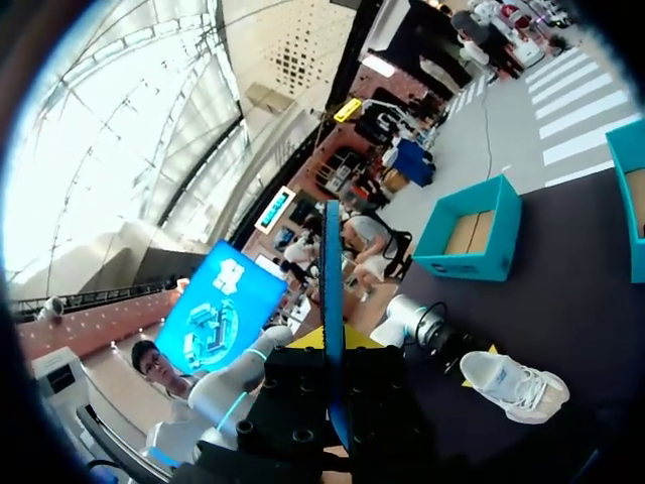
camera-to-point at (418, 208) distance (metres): 3.3
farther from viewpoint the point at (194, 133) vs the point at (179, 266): point at (179, 266)
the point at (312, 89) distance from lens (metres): 5.2
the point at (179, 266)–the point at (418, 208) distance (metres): 6.5
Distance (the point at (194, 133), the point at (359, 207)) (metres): 4.9
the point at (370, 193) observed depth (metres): 5.0
